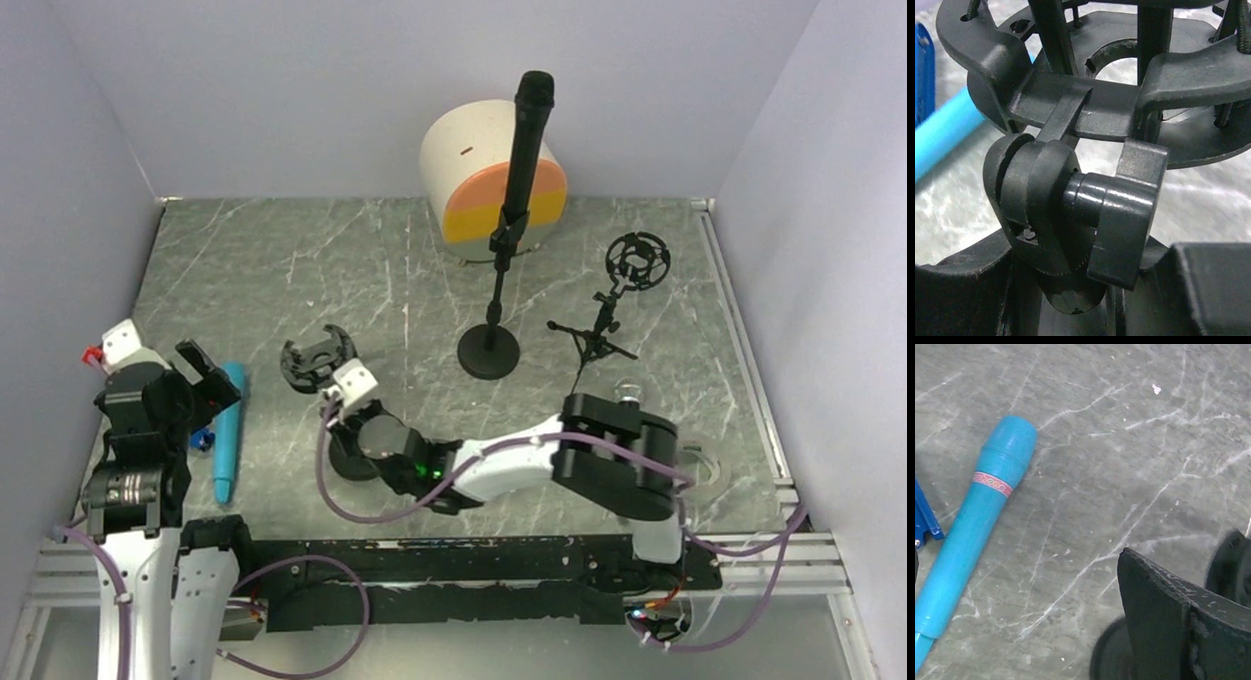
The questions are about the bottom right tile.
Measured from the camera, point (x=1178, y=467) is 42.9cm away.
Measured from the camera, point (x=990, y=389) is 34.8cm away.
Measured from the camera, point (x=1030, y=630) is 33.1cm away.
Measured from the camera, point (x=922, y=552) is 30.0cm away.
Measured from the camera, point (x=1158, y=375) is 43.7cm away.
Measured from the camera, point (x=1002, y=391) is 35.3cm away.
